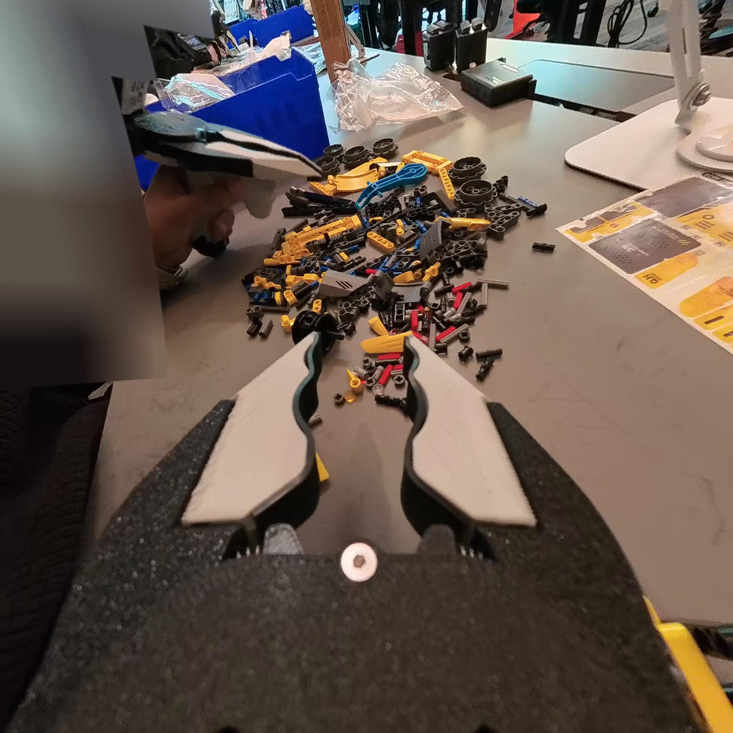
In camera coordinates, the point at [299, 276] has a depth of 29.9 centimeters.
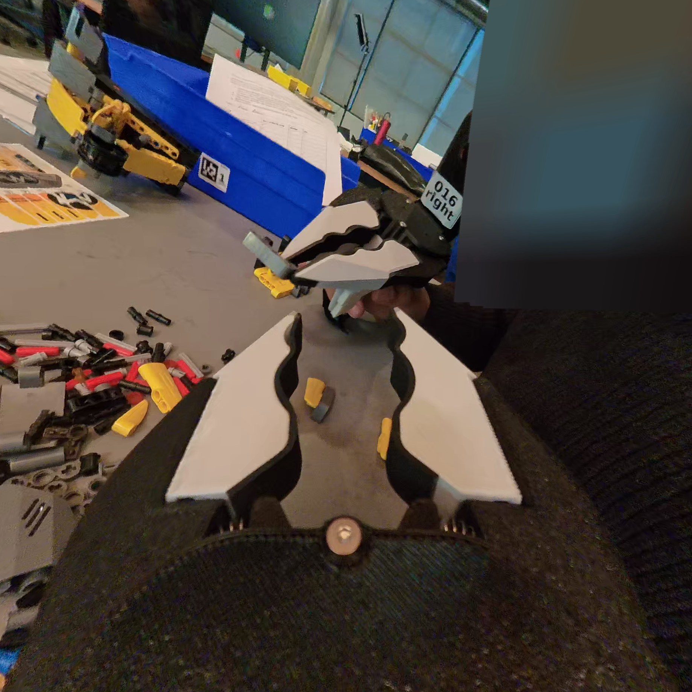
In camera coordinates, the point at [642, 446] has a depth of 12.3 centimeters.
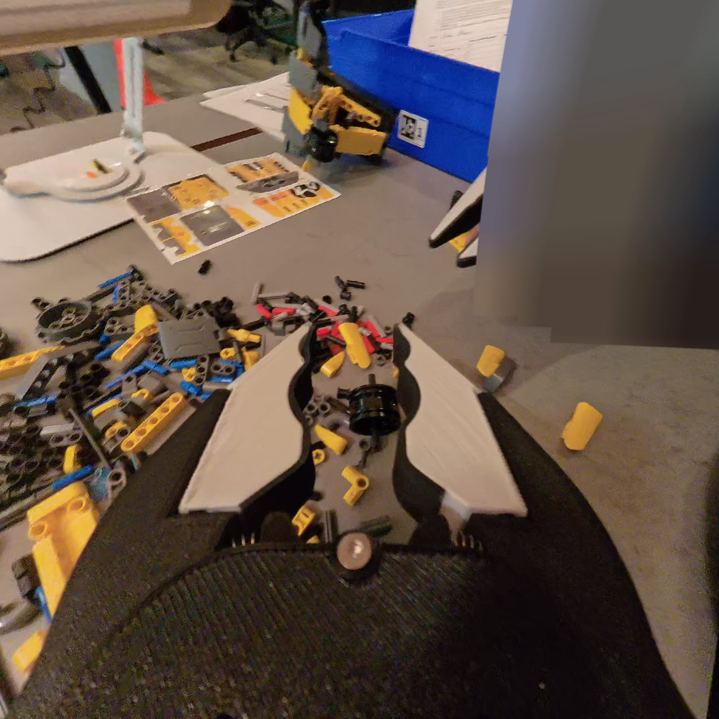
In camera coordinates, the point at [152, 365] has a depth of 19.8 centimeters.
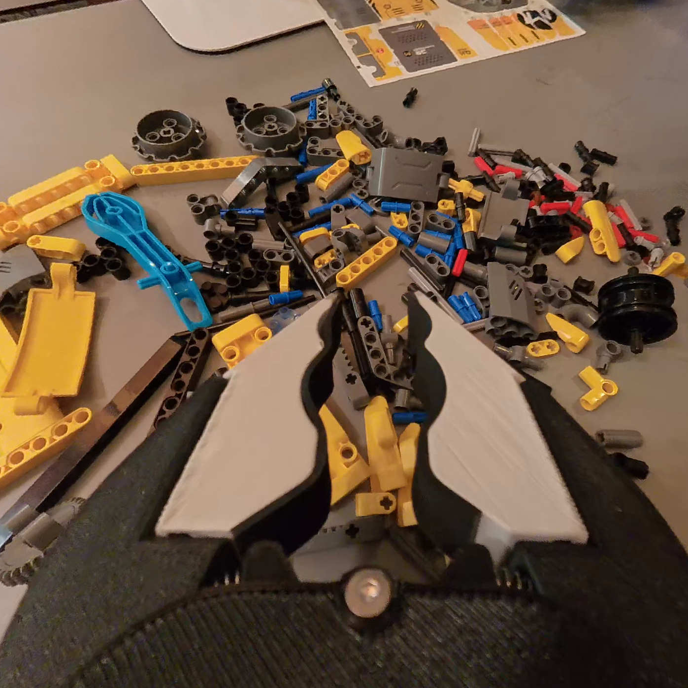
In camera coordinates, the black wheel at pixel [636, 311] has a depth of 16.1 centimeters.
